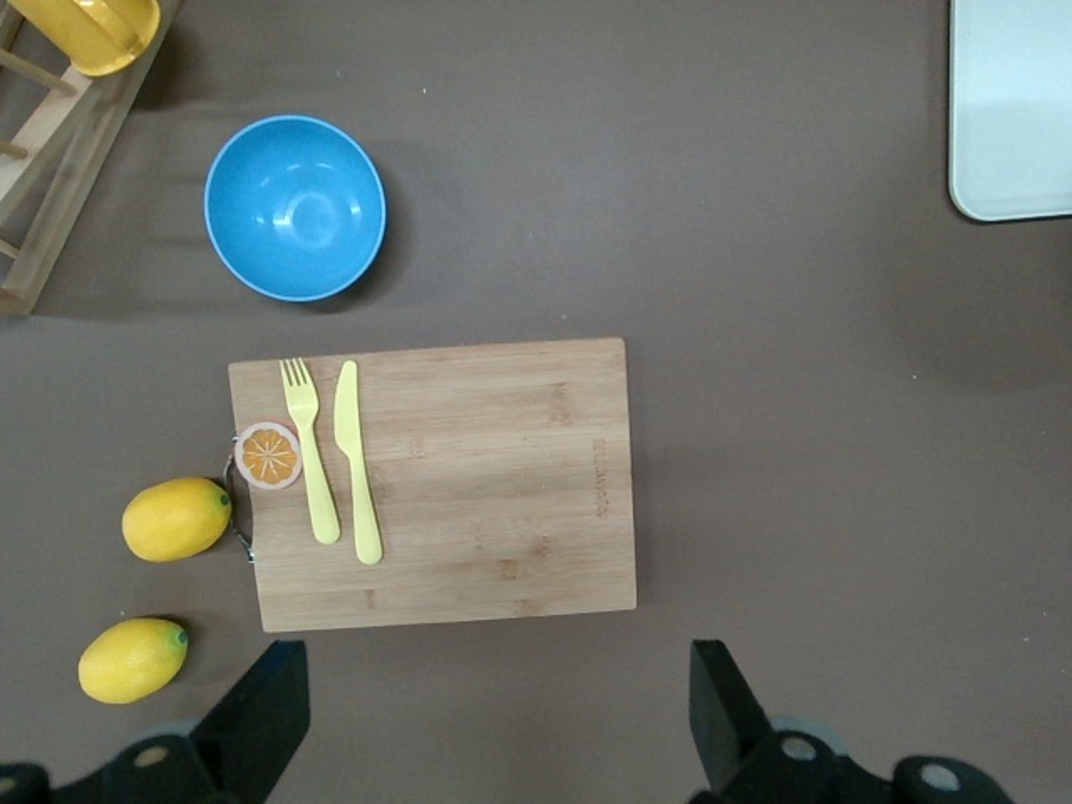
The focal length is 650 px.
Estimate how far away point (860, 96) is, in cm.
52.8
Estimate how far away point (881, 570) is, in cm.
58.2
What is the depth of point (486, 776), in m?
0.602
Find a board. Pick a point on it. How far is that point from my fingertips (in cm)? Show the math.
Where the fingertips would meet: at (500, 654), depth ≈ 16.4 cm
Board: at (503, 486), depth ≈ 55.3 cm
Forward = object depth - fingertip depth = 55.3 - 16.4 = 38.9 cm
Right of the fingertips ≈ -2.2 cm
Down from the fingertips ≈ 0.3 cm
Distance = √(forward² + right² + down²) = √(38.9² + (-2.2)² + 0.3²) = 39.0 cm
